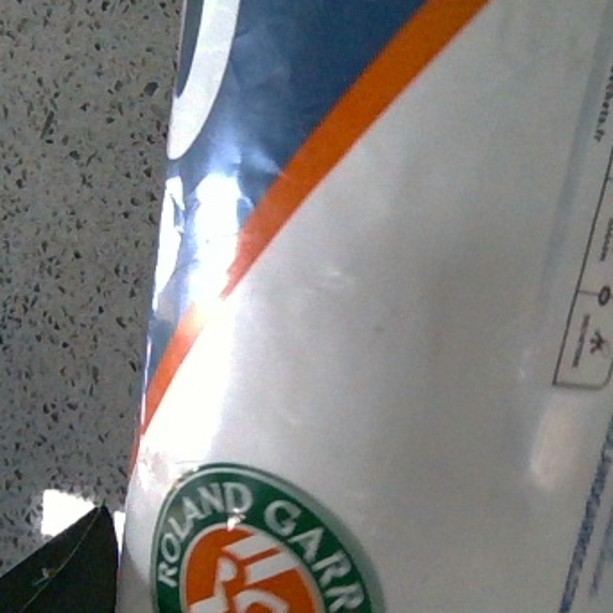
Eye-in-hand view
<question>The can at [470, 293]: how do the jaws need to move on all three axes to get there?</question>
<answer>0.4 centimetres to the right / 4.2 centimetres up / 1.2 centimetres back</answer>
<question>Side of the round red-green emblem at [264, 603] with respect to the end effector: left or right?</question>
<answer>left</answer>
